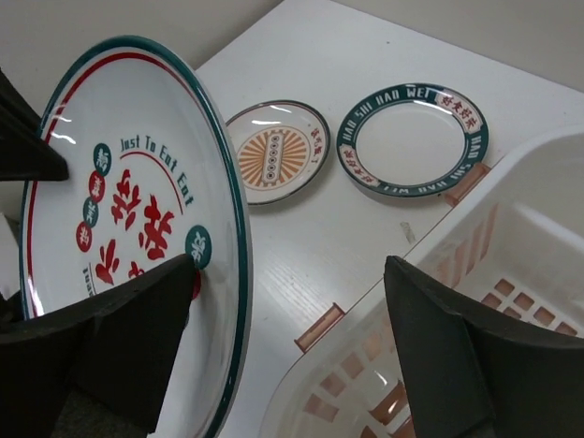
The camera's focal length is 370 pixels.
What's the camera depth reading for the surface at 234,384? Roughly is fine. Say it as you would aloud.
One hundred twenty-one millimetres
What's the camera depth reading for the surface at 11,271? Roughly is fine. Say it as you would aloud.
Five hundred ninety-five millimetres
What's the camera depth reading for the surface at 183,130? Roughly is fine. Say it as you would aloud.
One hundred fifty millimetres
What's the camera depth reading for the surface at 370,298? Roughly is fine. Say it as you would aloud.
Two hundred sixty-two millimetres
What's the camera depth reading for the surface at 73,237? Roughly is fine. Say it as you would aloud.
Two hundred twenty millimetres
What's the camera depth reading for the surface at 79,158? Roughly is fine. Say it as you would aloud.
Two hundred twelve millimetres
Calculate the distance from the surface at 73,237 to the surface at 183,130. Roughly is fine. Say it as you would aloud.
One hundred twenty millimetres
